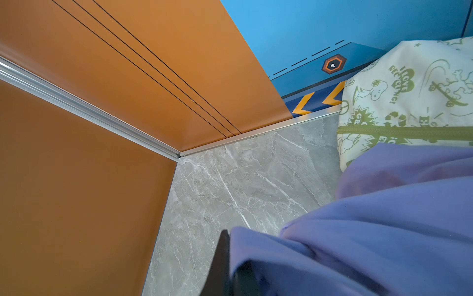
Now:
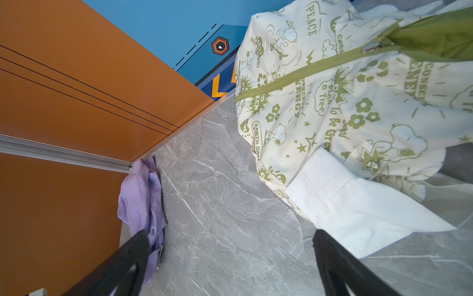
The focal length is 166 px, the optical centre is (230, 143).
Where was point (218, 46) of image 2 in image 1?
[331, 64]
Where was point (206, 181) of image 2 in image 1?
[275, 205]
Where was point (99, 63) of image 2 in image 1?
[200, 58]
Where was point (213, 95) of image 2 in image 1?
[295, 111]
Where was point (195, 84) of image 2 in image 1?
[282, 97]
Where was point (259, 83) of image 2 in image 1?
[389, 123]
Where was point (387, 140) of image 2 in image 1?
out of view
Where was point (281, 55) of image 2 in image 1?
[453, 102]
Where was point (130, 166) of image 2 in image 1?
[179, 155]
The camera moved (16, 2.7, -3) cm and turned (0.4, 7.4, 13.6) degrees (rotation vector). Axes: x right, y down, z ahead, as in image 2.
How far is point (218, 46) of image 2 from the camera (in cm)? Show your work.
Same point in image 1: (331, 64)
Lens distortion: small, but non-square pixels can throw off triangulation
Depth by eye ~ 41.9 cm
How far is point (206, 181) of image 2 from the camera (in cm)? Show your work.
Same point in image 1: (275, 205)
Lens distortion: small
With the camera's turn undone = (275, 205) rotated by (-0.4, -7.4, -13.6) degrees = (266, 195)
Disparity in x = 266 - 206 = 60 px
Pixels from centre = 266 - 230 = 36 px
Depth = (focal length * move right - pixels from centre * move ahead) / disparity = (166 * 16 - 36 * (-3)) / 60 = (2656 - (-108)) / 60 = 2764 / 60 = 46.1 cm
